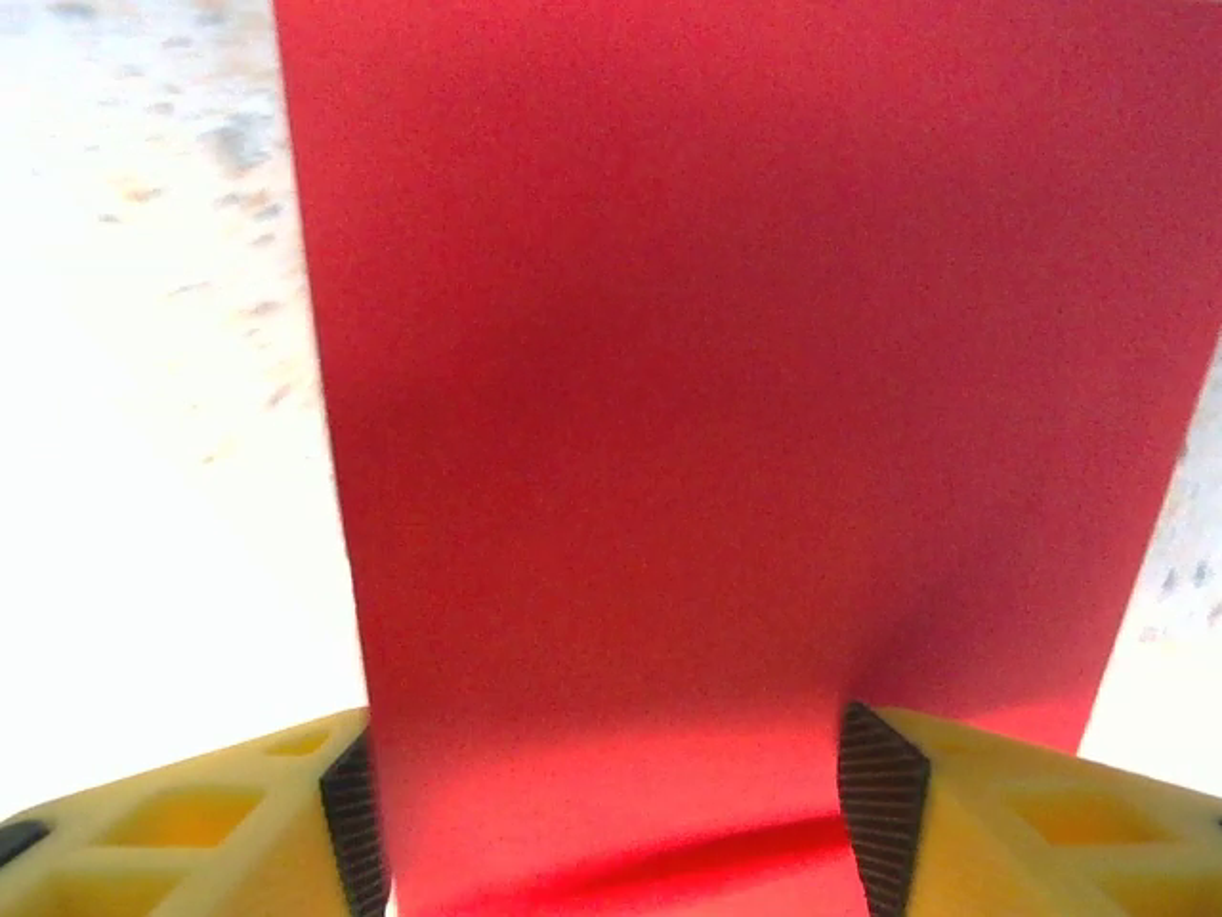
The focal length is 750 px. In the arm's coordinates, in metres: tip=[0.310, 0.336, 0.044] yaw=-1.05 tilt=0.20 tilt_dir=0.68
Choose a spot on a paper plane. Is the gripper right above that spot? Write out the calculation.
Paper plane: at (743, 421)
Where the gripper would land: (624, 743)
Offset right in the image ≈ 0.013 m
Offset up in the image ≈ 0.041 m
Image right, in the arm's axes = (cos(yaw), sin(yaw)) = (cos(-1.05), sin(-1.05)) = (0.498, -0.867)
Image up, in the arm's axes = (-sin(yaw), cos(yaw)) = (0.867, 0.498)
Move = offset right × image right + offset up × image up = 0.013 × (0.498, -0.867) + 0.041 × (0.867, 0.498) = (0.042, 0.009) m
New position = tip + move = (0.310, 0.336) + (0.042, 0.009) = (0.352, 0.345) m
Length of the move = √(0.042² + 0.009²) = 0.043 m
Lined up (within 0.02 m)? 0.043 ≥ 0.02, so no
